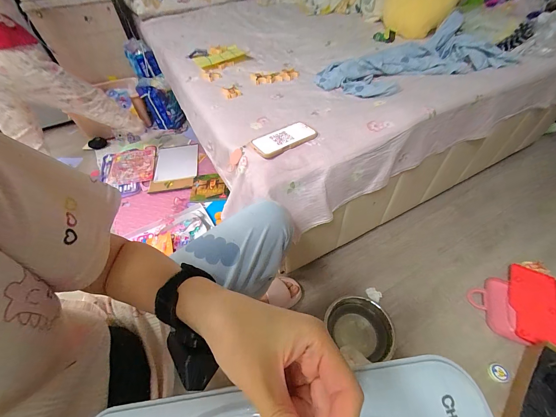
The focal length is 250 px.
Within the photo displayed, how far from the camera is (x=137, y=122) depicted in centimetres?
125.9

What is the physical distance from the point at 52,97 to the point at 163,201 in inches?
22.04

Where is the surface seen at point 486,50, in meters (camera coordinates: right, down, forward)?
(0.689, -0.523, 0.834)

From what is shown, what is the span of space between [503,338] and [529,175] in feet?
2.93

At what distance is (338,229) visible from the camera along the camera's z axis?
0.78 m

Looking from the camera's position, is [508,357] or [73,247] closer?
[73,247]

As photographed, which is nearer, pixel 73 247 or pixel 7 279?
pixel 7 279

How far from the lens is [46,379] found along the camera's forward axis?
0.757ft

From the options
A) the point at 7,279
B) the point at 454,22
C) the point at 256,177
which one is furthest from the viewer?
the point at 454,22

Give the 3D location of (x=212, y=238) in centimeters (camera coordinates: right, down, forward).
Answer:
(-11.9, 5.5, 45.7)

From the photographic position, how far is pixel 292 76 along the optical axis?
33.34 inches

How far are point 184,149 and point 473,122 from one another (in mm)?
1317

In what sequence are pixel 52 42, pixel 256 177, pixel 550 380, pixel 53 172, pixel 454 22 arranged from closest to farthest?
pixel 53 172
pixel 256 177
pixel 550 380
pixel 454 22
pixel 52 42

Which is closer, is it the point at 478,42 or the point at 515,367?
the point at 515,367

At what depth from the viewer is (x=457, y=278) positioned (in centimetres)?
87.1

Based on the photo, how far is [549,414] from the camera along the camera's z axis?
0.64 metres

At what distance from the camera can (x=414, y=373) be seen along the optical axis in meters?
0.19

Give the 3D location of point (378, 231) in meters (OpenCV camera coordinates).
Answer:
(0.408, 0.091, 1.020)

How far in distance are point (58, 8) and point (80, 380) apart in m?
1.88

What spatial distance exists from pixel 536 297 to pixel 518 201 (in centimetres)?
48.1

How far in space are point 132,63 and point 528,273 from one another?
2.09 m

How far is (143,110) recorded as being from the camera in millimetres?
1481

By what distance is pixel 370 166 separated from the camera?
65.6cm
